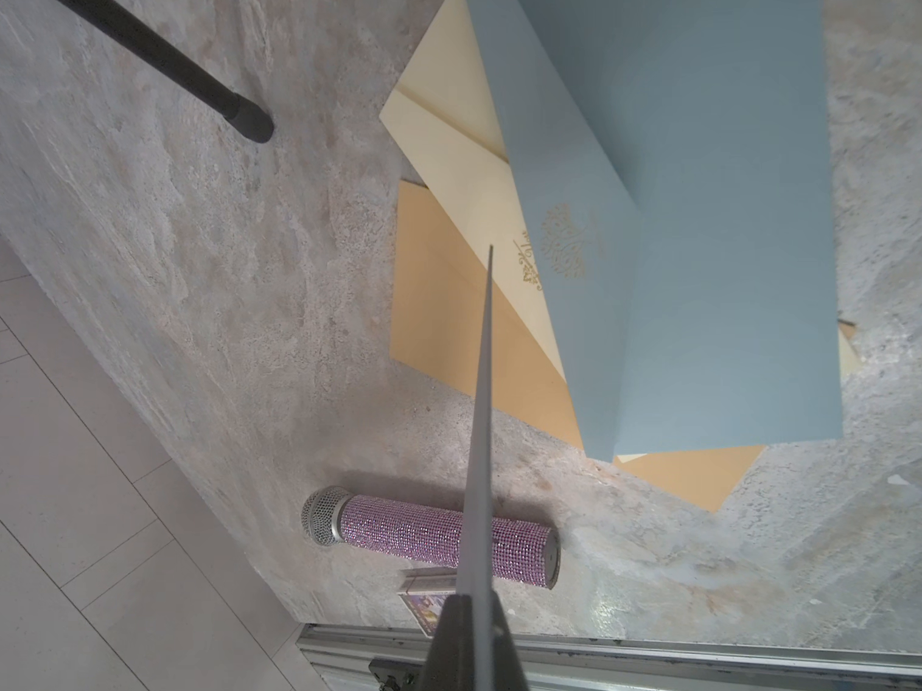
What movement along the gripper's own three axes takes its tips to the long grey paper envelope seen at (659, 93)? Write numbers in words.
Right seven centimetres, up eleven centimetres, forward thirteen centimetres

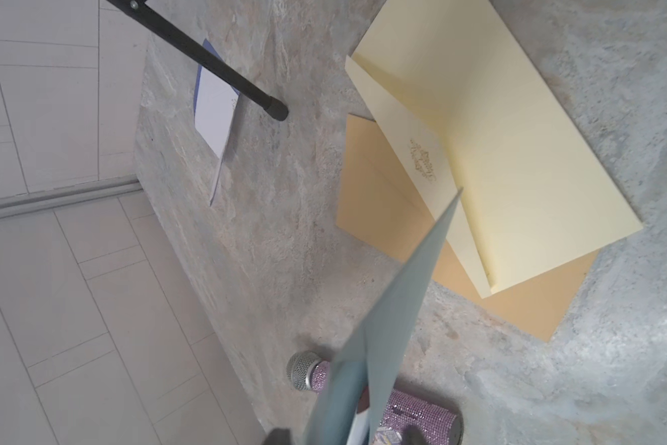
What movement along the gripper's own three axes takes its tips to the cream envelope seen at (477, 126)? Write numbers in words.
Right ten centimetres, up five centimetres, forward nineteen centimetres

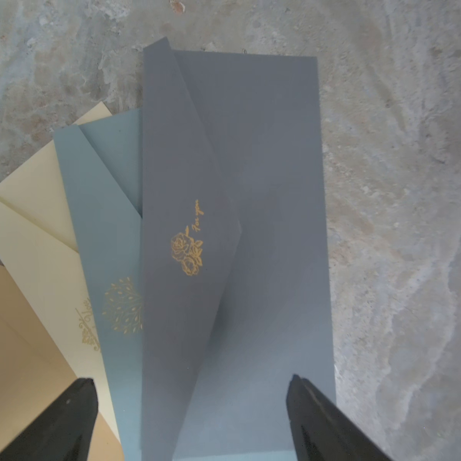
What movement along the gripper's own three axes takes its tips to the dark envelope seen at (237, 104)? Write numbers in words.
Right three centimetres, up nine centimetres, forward eleven centimetres

